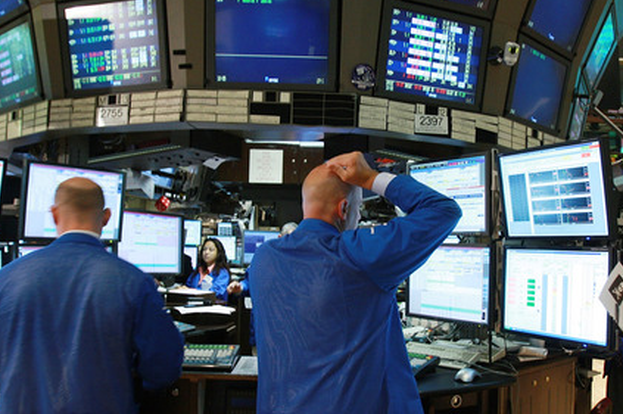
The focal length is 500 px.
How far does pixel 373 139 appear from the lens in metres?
3.15

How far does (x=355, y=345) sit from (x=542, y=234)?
1.21 metres

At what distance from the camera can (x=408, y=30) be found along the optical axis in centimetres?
295

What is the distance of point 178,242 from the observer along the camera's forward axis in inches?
151

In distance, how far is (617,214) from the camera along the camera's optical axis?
1935 millimetres

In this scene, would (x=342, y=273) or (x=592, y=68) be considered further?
(x=592, y=68)

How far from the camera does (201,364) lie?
1.91 metres

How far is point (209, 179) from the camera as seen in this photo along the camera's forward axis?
4447 mm

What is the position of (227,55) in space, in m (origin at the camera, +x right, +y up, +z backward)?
(-0.47, 0.86, -2.92)

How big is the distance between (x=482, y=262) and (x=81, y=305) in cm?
158

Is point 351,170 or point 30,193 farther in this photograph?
point 30,193

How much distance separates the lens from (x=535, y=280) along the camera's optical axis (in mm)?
2026

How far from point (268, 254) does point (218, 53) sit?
1864 mm

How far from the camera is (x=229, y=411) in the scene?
6.74ft

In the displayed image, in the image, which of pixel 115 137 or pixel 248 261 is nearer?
pixel 115 137

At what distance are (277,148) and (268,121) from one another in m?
0.77

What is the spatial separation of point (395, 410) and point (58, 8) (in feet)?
10.1

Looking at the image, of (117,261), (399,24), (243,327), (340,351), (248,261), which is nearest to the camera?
(340,351)

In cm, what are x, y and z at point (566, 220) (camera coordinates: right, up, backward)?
(104, -5, -199)

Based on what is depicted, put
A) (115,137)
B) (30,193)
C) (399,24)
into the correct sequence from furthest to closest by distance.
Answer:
(115,137)
(399,24)
(30,193)

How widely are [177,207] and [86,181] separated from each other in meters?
4.21

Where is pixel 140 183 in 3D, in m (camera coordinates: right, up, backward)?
(-1.48, 0.20, -4.44)

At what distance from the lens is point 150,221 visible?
3.61 m
